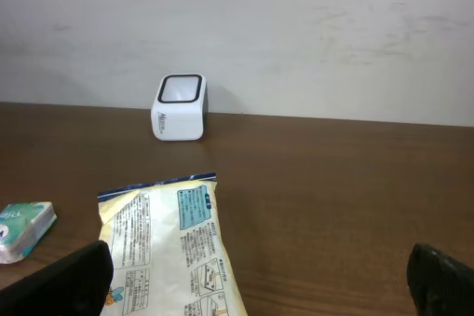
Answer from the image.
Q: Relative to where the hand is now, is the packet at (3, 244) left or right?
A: Left.
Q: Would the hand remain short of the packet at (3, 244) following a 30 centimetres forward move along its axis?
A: No.
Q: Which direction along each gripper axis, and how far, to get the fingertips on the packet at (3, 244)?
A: Left 24.5 centimetres, down 13.3 centimetres and forward 14.8 centimetres.
